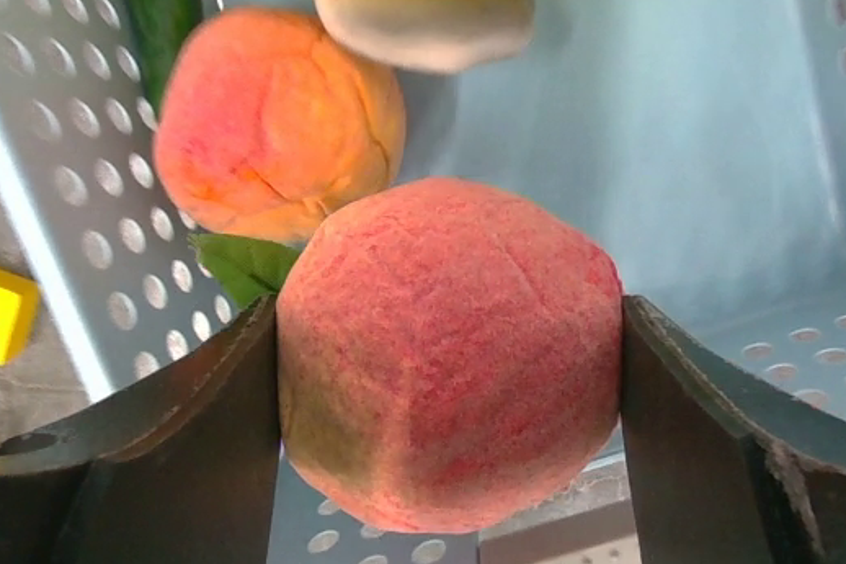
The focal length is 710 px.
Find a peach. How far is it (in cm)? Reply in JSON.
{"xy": [283, 113], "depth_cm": 15.9}
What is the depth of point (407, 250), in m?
0.12
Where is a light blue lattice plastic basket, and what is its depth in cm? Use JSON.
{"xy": [783, 108], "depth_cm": 22.1}
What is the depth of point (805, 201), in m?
0.23
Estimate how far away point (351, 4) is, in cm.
16.4
